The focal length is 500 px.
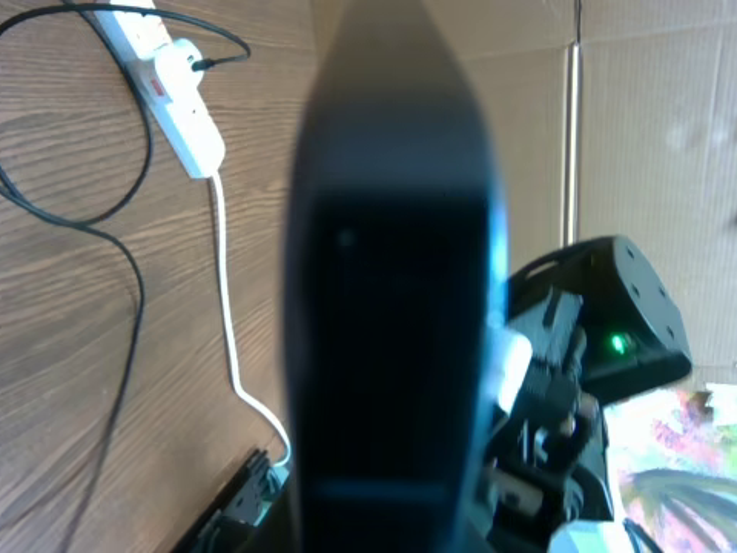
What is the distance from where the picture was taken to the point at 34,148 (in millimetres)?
408

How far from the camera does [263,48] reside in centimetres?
74.4

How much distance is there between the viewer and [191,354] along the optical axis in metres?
0.598

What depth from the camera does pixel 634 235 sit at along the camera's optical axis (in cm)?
87.4

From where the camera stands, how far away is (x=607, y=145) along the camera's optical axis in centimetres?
84.0

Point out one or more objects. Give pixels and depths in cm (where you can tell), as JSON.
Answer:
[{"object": "black cable", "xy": [140, 294]}, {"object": "cardboard wall", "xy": [653, 106], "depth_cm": 80.5}, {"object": "socket", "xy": [181, 94], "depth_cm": 50.9}]

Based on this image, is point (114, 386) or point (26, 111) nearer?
point (26, 111)

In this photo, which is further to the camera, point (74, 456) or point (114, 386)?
point (114, 386)

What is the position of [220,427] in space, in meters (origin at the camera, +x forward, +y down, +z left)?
(0.653, 0.201, 0.197)

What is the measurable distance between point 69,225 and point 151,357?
0.169 m

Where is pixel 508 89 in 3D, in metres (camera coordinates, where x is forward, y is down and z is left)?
(0.853, -0.315, -0.237)

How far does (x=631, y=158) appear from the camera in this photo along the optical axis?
836mm

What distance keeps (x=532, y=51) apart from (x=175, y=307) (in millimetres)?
685

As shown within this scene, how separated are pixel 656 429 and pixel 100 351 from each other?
991mm

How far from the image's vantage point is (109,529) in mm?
483

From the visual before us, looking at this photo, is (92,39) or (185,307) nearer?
(92,39)

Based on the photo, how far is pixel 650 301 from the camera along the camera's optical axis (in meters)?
0.225

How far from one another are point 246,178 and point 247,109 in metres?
0.100
